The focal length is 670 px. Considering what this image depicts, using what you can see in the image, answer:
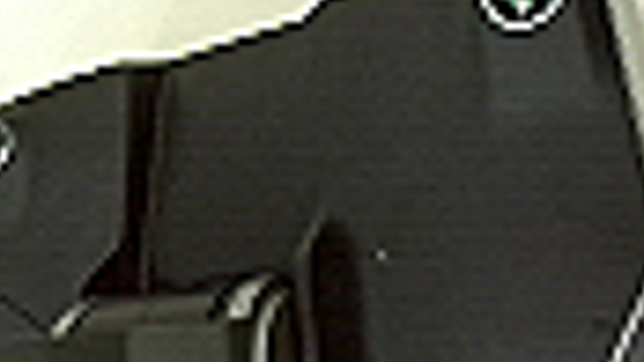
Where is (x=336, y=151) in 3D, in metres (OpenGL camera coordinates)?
(0.011, 0.023, -0.505)

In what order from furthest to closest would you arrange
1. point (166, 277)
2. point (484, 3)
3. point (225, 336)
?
point (166, 277)
point (484, 3)
point (225, 336)

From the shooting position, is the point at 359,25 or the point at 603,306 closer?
the point at 603,306

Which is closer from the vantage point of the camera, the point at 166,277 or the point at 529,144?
the point at 529,144

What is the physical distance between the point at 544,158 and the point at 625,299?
0.332 feet

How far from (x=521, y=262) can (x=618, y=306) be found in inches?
2.42

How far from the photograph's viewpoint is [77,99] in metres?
0.65

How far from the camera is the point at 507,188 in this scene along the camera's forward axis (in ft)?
1.48

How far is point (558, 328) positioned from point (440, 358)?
0.252 ft

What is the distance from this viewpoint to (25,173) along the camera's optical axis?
657mm

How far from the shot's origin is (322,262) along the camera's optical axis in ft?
1.58

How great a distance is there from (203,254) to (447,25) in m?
0.28

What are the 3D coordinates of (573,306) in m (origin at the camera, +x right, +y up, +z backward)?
(0.156, -0.078, -0.422)

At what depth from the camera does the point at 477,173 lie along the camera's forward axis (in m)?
0.46

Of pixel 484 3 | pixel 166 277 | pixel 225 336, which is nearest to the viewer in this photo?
pixel 225 336

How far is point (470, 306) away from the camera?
44.3cm

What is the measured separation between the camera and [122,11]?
3.252 feet

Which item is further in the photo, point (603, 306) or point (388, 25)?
point (388, 25)

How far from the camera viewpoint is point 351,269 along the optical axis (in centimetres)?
47.6

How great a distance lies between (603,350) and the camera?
16.15 inches

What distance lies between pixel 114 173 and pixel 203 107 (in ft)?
0.34

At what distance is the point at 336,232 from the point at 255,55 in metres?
0.22

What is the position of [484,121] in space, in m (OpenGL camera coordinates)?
(0.113, 0.042, -0.468)
